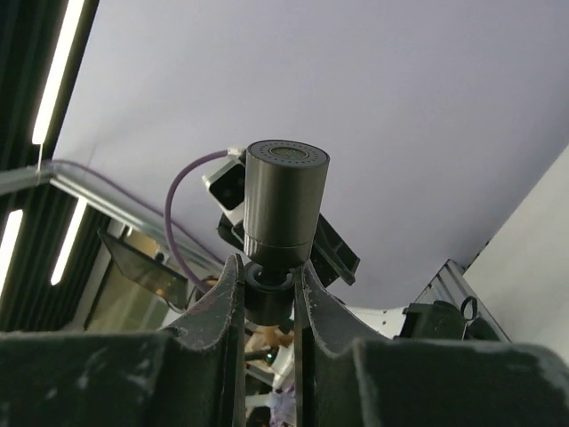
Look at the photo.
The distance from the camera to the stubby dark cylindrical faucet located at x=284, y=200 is 11.0 cm.
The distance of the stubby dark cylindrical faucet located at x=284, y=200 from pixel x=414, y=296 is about 78.7 cm.
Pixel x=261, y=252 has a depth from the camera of 12.1 cm.
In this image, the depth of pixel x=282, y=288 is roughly 12.7 cm.
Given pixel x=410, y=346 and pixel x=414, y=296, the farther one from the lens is pixel x=414, y=296.
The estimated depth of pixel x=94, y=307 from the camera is 386.0 cm.
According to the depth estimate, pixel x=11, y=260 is 277.4 cm from the camera.
